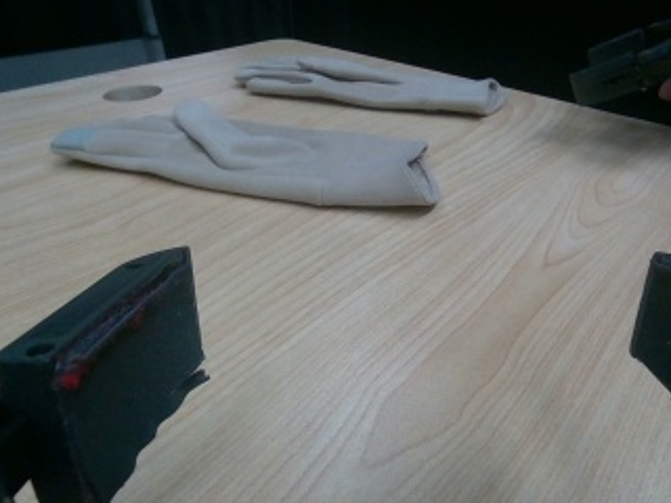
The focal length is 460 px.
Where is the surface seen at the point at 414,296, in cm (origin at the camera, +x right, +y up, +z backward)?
(3.4, -1.9, -19.4)

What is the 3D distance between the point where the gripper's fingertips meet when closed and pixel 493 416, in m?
0.066

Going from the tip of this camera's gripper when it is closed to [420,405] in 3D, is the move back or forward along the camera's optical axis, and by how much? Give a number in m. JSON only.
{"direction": "forward", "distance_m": 0.038}

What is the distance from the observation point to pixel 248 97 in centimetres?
41.4

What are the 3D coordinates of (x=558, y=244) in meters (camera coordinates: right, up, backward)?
(0.112, 0.004, -0.220)

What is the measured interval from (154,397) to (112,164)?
0.837ft

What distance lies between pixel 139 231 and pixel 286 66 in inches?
10.52

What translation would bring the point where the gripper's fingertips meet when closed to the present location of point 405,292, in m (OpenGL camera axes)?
(0.012, -0.010, -0.084)

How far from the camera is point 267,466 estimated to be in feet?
0.445

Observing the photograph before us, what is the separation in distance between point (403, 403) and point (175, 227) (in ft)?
0.506

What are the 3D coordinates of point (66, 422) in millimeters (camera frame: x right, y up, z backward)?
(-34, -21, -60)

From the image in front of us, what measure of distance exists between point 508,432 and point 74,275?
192mm

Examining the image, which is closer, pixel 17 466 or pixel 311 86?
pixel 17 466

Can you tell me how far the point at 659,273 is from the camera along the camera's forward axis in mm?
81

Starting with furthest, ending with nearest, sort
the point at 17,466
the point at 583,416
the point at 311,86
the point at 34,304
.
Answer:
1. the point at 311,86
2. the point at 34,304
3. the point at 583,416
4. the point at 17,466

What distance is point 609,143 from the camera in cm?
31.6

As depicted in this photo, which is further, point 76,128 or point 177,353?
point 76,128

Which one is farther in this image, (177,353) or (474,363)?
(474,363)

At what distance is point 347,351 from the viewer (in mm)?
171

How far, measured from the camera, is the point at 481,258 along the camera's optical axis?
213 millimetres

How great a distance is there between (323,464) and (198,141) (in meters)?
0.219

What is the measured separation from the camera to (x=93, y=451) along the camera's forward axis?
6.4 cm

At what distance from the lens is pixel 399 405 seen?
150mm

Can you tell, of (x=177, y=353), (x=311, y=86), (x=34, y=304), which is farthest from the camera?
(x=311, y=86)

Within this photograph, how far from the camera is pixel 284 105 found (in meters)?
0.391

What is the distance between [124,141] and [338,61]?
20.5 cm

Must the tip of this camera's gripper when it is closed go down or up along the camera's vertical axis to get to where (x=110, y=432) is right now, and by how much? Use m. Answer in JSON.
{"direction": "down", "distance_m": 0.018}
